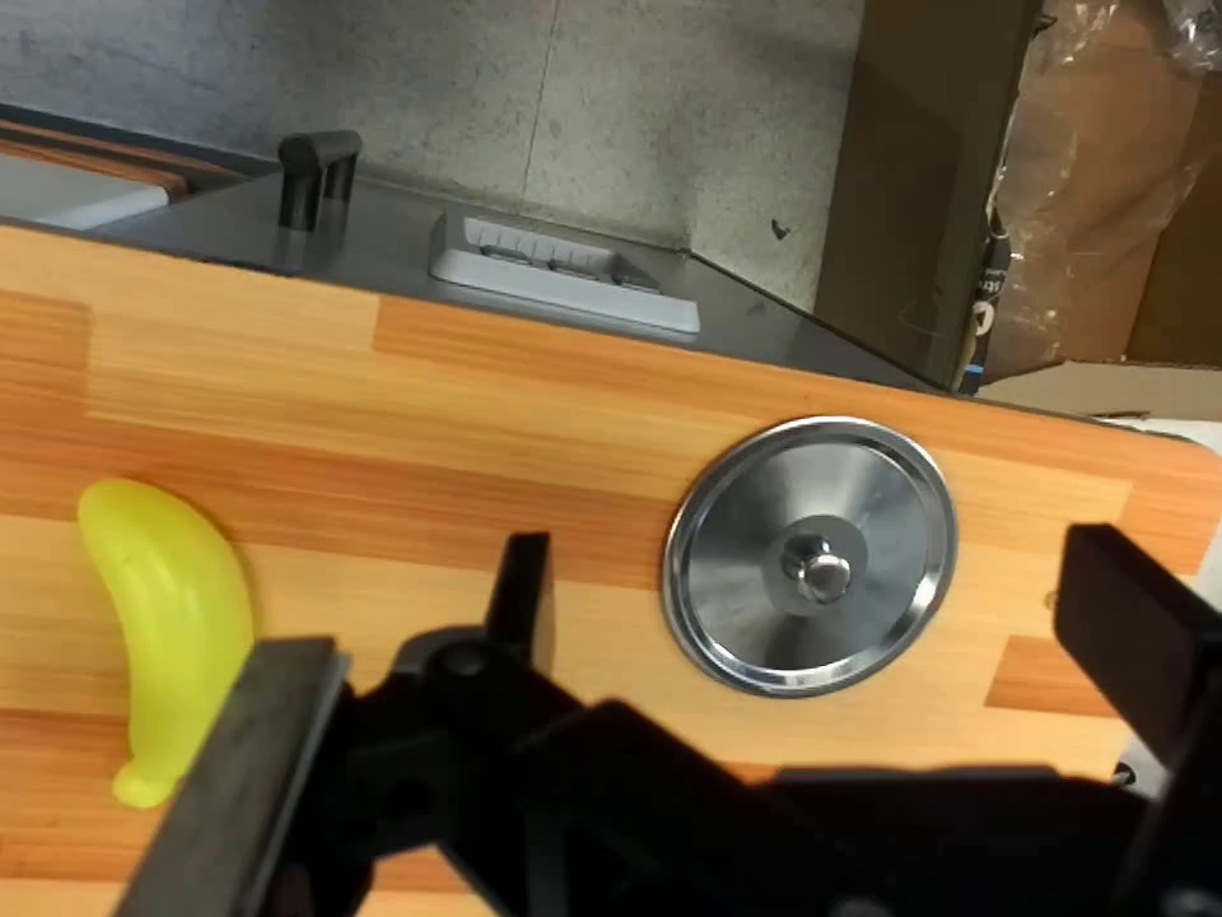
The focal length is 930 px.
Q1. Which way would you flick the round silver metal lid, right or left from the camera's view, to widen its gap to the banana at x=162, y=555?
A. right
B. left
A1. A. right

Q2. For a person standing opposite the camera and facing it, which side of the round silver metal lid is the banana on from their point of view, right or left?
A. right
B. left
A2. A. right

